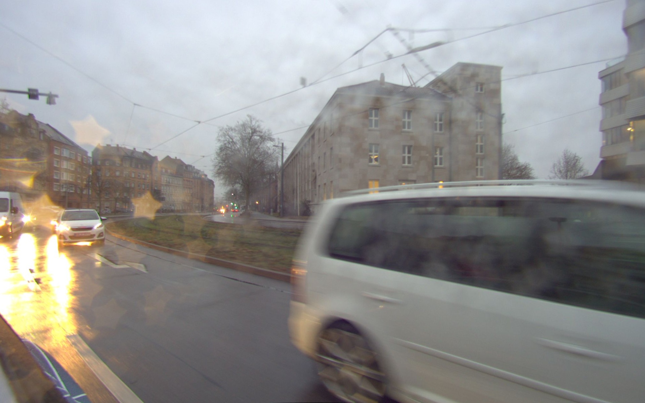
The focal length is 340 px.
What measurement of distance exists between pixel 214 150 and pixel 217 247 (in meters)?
50.6

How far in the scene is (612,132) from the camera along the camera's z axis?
148 ft

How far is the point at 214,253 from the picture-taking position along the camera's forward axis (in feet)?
33.4

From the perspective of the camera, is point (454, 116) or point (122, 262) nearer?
point (454, 116)

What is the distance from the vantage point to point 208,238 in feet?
49.5

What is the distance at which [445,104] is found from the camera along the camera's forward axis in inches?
86.8

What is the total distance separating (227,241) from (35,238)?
1160 cm

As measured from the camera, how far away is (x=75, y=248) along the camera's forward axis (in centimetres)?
1339

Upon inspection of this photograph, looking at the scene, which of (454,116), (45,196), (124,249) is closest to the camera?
(454,116)

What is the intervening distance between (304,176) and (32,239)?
39.4 meters

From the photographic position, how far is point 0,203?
17.4 meters

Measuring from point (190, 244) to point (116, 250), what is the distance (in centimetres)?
246

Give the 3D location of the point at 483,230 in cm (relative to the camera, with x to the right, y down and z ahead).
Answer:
(100, 18, 201)

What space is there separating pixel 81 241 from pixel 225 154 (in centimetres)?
5103

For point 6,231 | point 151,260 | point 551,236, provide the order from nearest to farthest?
point 551,236
point 151,260
point 6,231

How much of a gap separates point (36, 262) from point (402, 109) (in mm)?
11129

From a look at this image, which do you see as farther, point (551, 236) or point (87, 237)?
point (87, 237)

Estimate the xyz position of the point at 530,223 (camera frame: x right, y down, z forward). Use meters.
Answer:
(1.18, 0.13, 1.86)

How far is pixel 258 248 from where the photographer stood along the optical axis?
34.9 feet

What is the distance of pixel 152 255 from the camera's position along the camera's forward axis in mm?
10467

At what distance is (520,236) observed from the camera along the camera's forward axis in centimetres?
182

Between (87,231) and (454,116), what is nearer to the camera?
(454,116)

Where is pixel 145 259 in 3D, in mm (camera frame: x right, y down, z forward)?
(-4880, 1633, 9529)
